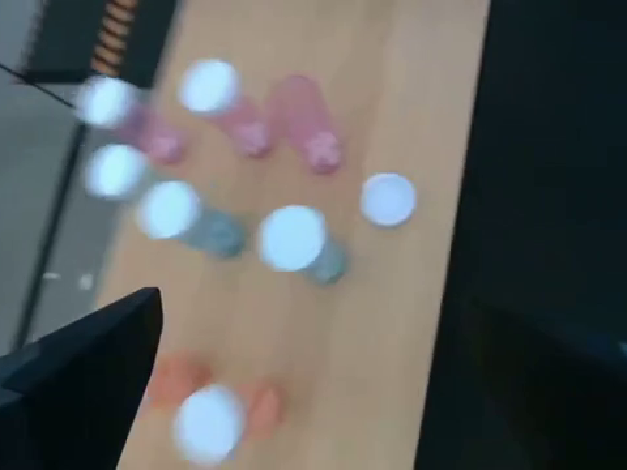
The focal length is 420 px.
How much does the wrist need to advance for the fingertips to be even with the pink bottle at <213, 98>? 0.106 metres
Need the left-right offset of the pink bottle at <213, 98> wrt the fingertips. 0.039 metres to the left
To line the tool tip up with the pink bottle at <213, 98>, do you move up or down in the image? Up
